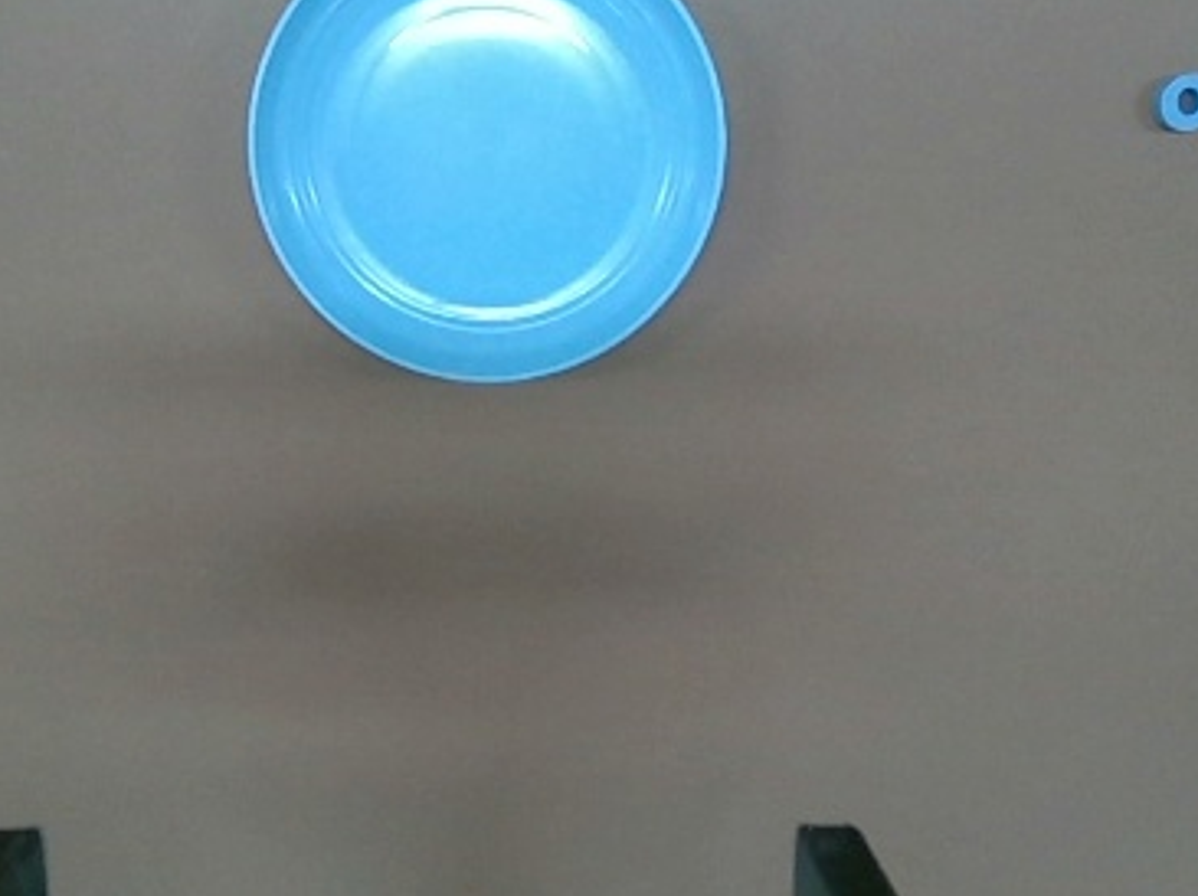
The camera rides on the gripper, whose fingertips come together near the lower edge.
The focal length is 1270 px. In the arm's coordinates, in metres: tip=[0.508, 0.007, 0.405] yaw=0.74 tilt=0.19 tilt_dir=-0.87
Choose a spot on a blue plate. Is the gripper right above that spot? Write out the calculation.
Blue plate: pixel (489, 116)
Going straight down, the gripper lands at: (486, 259)
Gap right in the picture: about 0.002 m
Gap up in the picture: about 0.062 m
Picture right, in the arm's axes = (cos(yaw), sin(yaw)) = (cos(0.74), sin(0.74)) = (0.738, 0.674)
Picture up, in the arm's axes = (-sin(yaw), cos(yaw)) = (-0.674, 0.738)
Move = gap right * picture right + gap up * picture up = 0.002 * (0.738, 0.674) + 0.062 * (-0.674, 0.738) = (-0.040, 0.047) m
Target = tip + move = (0.508, 0.007) + (-0.040, 0.047) = (0.468, 0.054) m
Distance to move = sqrt((-0.040)^2 + 0.047^2) = 0.062 m
Lined up (within 0.02 m)? 0.062 >= 0.02, so no
